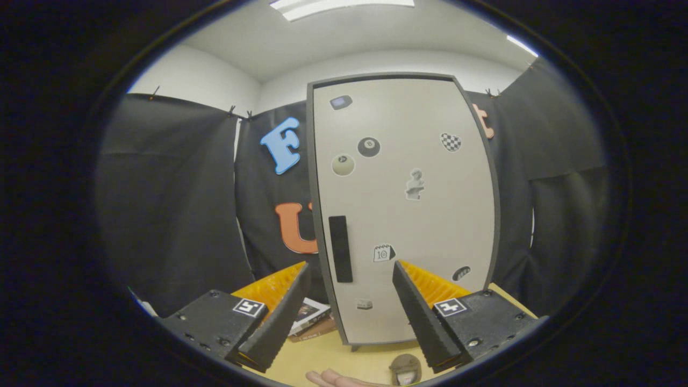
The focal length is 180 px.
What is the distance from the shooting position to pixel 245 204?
0.971 meters

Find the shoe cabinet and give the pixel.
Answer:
[406, 209]

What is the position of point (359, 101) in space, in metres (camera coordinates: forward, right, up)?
(0.334, 0.023, 0.254)

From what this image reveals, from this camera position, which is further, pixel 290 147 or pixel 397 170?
pixel 290 147

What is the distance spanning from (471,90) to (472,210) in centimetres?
132.1

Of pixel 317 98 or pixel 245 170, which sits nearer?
pixel 317 98

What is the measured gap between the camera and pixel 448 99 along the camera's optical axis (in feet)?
0.969

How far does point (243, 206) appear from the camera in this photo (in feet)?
3.186

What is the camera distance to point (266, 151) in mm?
1022

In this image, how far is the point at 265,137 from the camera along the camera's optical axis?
1.026 meters

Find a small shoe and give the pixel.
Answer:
[405, 369]

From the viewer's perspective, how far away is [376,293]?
31.6cm

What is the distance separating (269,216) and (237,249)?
332 mm

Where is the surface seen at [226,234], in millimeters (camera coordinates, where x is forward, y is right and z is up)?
(854, -735, -234)

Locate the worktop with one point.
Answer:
[322, 358]

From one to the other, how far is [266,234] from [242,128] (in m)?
0.900

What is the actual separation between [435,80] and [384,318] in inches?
26.37

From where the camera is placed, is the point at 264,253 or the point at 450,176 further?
the point at 264,253

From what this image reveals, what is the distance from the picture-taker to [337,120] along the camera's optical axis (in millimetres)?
340

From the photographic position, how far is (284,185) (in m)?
0.979
